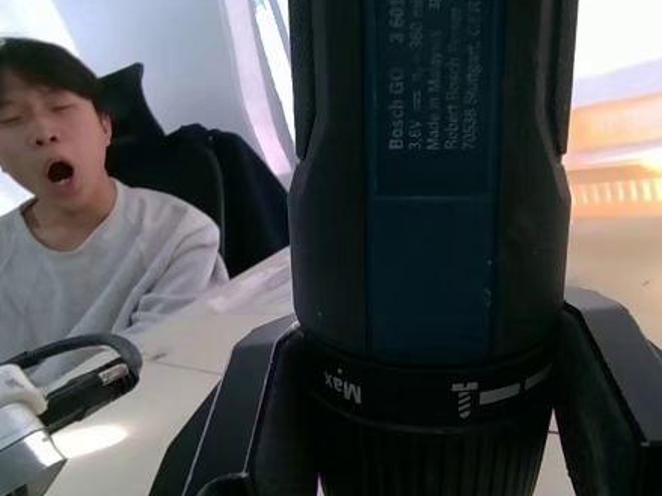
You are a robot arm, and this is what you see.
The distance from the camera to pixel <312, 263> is 2.9 in.
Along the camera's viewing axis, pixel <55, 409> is 5.5 in out.
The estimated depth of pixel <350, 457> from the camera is 3.1 in.
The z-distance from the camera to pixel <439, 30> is 2.5 in.
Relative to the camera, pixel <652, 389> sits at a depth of 2.4 in.
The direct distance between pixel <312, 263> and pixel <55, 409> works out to 3.8 in.
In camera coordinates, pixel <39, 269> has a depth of 38.4 in.
